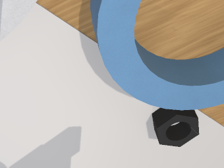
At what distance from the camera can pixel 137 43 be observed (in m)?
0.22

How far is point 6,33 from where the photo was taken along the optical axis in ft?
0.62

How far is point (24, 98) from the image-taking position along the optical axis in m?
0.23

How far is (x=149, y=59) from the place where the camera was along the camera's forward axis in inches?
8.62

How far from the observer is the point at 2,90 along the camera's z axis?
22.8cm

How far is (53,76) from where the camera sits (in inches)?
8.95

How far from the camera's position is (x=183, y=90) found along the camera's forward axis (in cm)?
21.8
